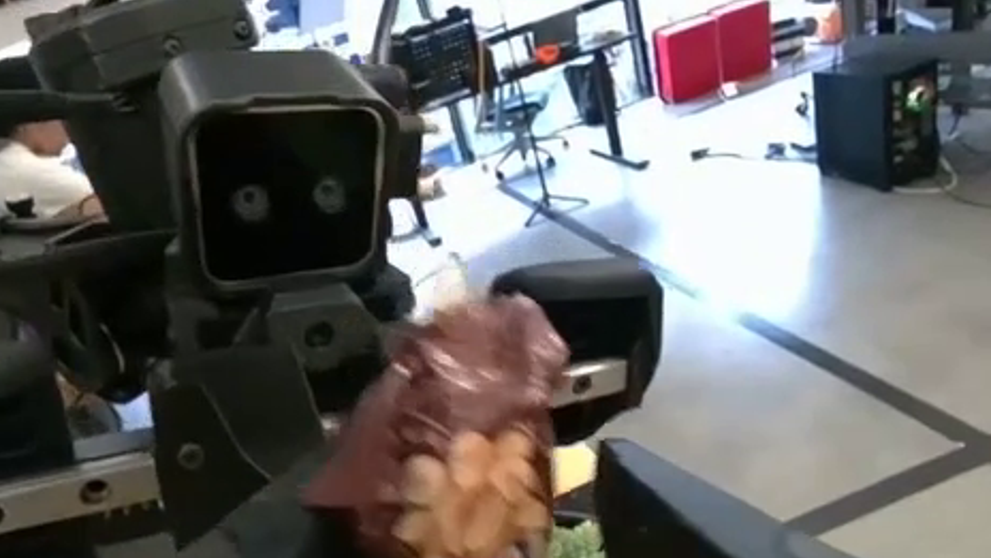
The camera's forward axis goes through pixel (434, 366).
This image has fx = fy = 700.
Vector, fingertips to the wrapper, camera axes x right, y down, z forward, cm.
(-1.0, -0.5, -3.0)

